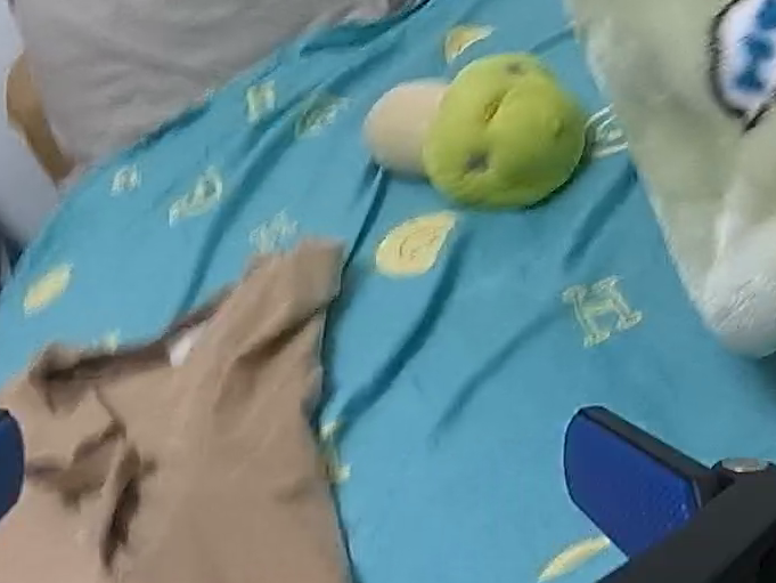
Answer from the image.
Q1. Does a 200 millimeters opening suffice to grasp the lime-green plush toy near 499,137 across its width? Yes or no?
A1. Yes.

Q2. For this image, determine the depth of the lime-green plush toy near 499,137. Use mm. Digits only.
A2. 598

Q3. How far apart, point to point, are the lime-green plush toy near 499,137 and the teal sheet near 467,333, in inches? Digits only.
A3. 6.3

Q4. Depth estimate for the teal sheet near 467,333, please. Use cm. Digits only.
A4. 51.4

